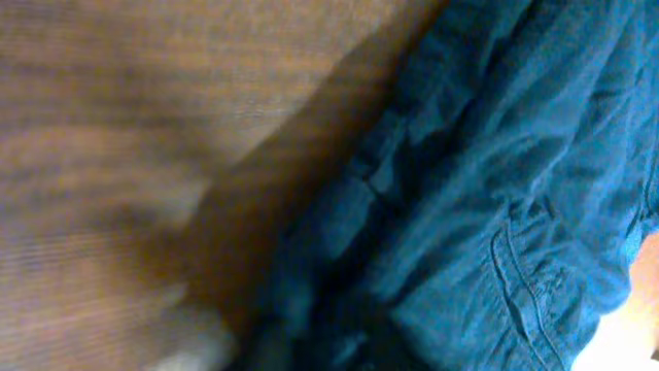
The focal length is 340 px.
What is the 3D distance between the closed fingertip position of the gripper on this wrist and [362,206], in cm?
3.2

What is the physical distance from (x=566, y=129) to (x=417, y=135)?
0.346ft

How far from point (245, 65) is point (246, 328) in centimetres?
7.2

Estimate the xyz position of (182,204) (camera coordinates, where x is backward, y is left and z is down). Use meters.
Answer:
(-0.080, 0.035, 0.004)

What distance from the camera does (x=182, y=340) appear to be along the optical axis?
0.284ft

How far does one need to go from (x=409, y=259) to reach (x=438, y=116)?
5.2 centimetres

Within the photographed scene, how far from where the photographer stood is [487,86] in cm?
12.5

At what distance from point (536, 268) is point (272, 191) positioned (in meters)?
0.177

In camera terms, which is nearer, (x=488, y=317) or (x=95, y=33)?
(x=95, y=33)

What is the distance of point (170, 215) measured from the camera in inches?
3.09

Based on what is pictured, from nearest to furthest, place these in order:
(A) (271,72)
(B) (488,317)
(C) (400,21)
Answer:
(A) (271,72) < (C) (400,21) < (B) (488,317)

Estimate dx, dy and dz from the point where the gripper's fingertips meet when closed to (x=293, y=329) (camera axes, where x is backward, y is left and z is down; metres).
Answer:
(-0.003, 0.010, 0.008)

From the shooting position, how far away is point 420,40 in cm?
11.2

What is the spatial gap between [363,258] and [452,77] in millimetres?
70

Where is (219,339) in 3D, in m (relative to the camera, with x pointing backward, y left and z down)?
(-0.093, 0.031, 0.043)

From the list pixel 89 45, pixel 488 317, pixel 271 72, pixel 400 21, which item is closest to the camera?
pixel 89 45

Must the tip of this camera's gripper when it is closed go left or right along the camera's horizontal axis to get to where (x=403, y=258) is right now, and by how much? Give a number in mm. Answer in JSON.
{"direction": "right", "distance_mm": 26}

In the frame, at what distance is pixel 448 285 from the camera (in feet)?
0.465

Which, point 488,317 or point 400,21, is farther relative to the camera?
point 488,317

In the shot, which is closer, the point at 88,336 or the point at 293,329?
the point at 88,336

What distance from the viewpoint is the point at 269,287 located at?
0.318ft

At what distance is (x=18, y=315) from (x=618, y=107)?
0.932 feet

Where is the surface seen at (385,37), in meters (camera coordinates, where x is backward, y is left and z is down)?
(-0.104, -0.017, -0.046)

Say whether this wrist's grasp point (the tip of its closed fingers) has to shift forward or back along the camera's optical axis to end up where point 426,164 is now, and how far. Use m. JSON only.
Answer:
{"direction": "forward", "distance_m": 0.023}

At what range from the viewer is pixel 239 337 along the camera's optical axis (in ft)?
0.315

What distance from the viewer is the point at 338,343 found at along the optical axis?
0.100 m

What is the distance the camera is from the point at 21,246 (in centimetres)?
6.4
